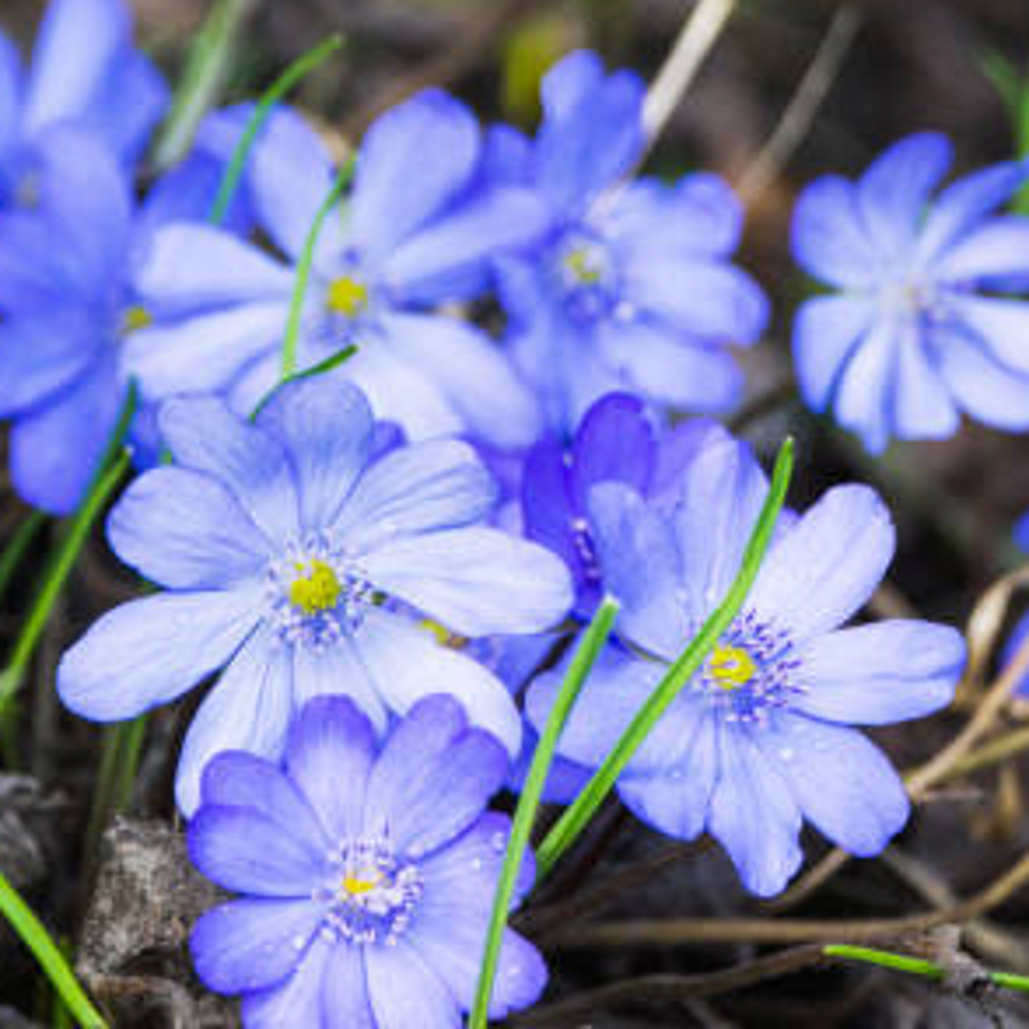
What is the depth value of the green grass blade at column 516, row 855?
15.9 cm
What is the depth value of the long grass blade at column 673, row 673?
16.2 cm
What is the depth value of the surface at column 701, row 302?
19.4 cm
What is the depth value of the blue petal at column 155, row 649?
16.7 cm
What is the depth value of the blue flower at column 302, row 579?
17.0 cm
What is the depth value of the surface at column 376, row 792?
16.4 cm
